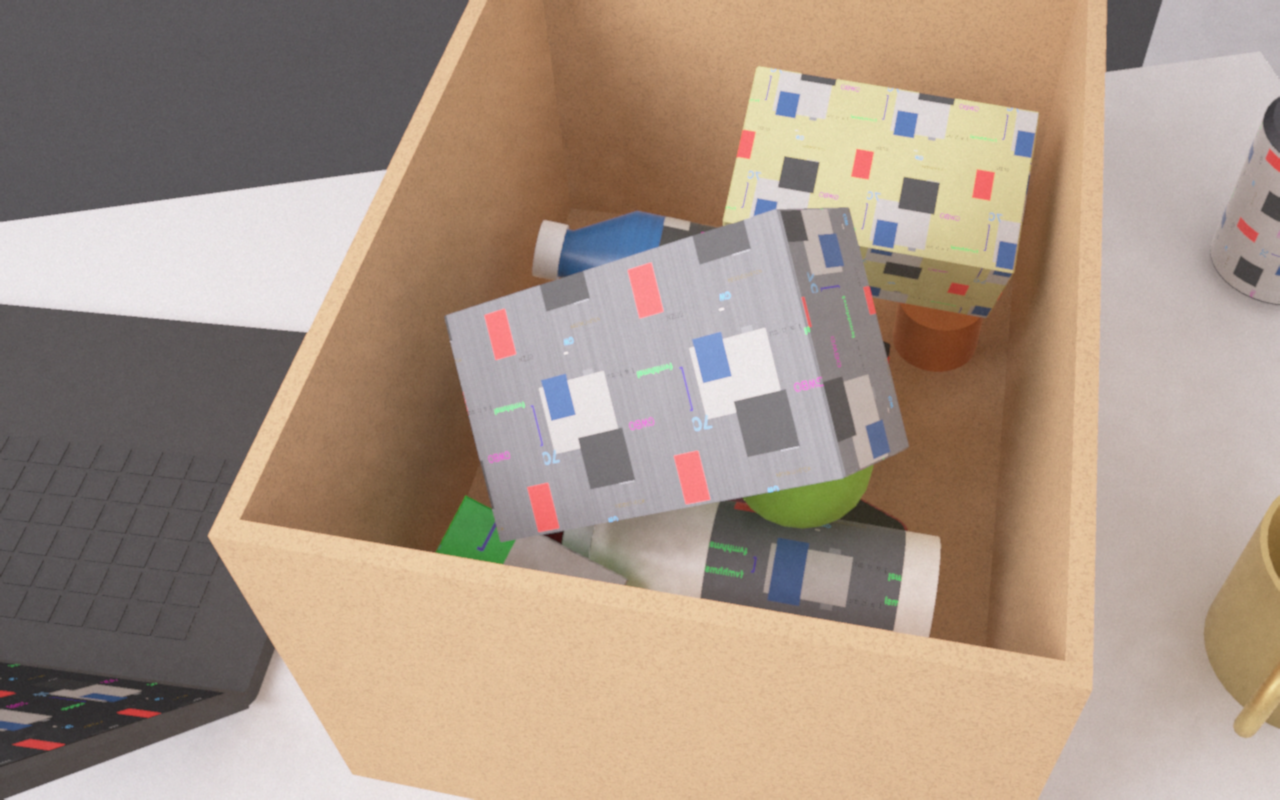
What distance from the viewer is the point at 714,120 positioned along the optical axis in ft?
2.539

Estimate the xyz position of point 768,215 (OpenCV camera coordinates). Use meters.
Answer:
(0.045, -0.065, 0.459)

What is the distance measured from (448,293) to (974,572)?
0.999 feet

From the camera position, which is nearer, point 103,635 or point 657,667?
point 657,667

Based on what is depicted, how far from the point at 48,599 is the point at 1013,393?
1.708ft

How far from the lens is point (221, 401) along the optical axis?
76.6 cm

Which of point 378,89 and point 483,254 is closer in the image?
point 483,254

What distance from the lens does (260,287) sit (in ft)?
2.745

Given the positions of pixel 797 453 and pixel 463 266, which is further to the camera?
pixel 463 266

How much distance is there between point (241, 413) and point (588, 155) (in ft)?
0.859

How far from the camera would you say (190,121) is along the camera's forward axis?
104.0 centimetres

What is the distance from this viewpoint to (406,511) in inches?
24.92

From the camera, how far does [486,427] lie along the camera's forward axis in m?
0.540

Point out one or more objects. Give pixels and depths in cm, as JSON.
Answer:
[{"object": "bottle", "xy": [774, 564], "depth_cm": 57.4}]

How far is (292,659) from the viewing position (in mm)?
535

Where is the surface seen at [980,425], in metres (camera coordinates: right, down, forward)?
(0.191, 0.014, 0.736)

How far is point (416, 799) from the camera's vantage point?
626mm

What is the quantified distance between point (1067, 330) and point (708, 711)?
206mm
